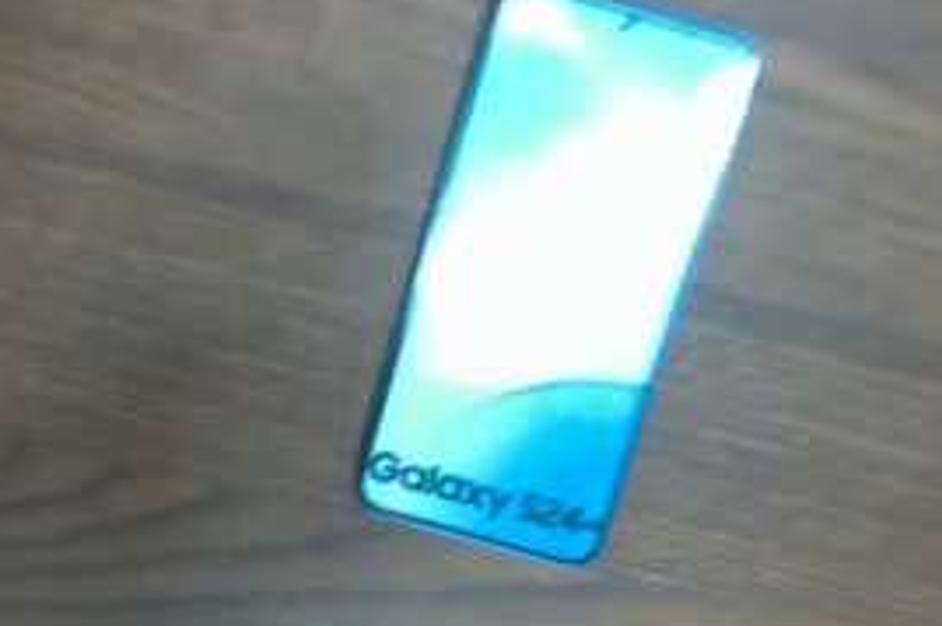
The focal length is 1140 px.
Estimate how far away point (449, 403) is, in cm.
33.4
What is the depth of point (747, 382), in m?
0.34
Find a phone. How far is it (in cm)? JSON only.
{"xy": [607, 106], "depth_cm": 32.2}
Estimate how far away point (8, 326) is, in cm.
33.5
